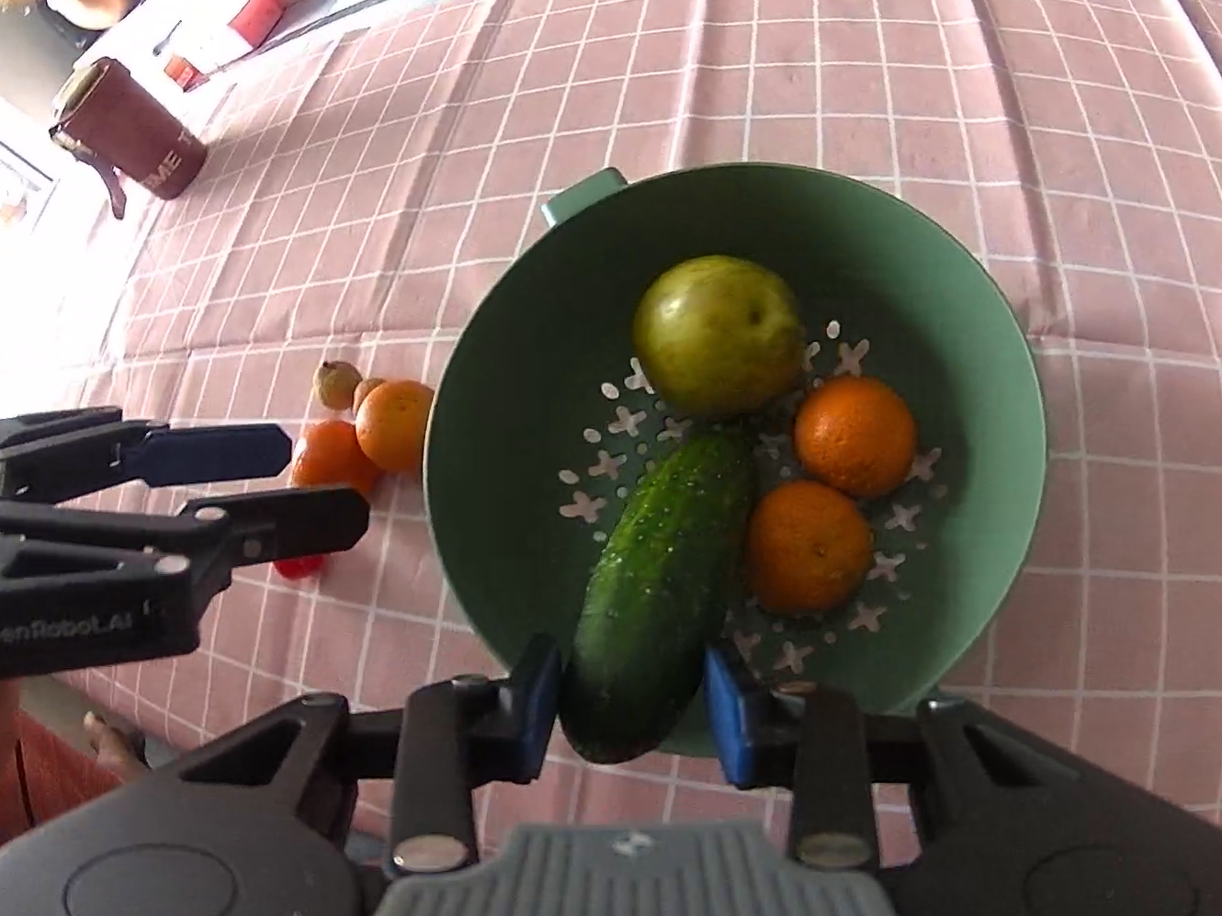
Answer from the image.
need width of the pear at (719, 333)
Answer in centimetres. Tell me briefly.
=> To grasp the pear at (719, 333), the gripper must open about 5.9 cm.
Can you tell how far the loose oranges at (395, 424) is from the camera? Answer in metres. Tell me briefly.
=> The loose oranges at (395, 424) is at a depth of 0.290 m.
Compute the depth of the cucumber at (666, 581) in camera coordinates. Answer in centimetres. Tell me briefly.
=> Measured from the camera, the cucumber at (666, 581) is 14.6 cm away.
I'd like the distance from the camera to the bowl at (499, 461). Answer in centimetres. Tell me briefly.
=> Relative to the camera, the bowl at (499, 461) sits at a depth of 25.0 cm.
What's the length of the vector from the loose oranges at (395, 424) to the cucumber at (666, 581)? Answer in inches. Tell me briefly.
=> From the loose oranges at (395, 424) to the cucumber at (666, 581) it is 7.4 in.
